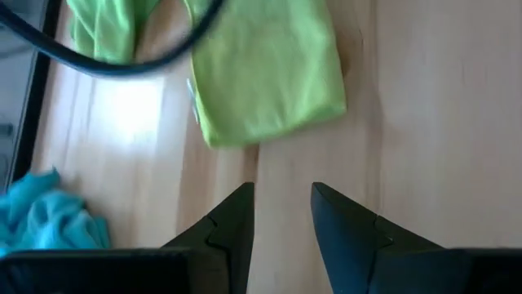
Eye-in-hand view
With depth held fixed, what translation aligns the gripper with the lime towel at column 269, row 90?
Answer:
left: 0.005 meters, up: 0.027 meters
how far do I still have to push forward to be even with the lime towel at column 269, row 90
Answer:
0.123 meters
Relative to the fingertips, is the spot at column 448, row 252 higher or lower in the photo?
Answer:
lower
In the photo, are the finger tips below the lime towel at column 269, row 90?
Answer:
yes
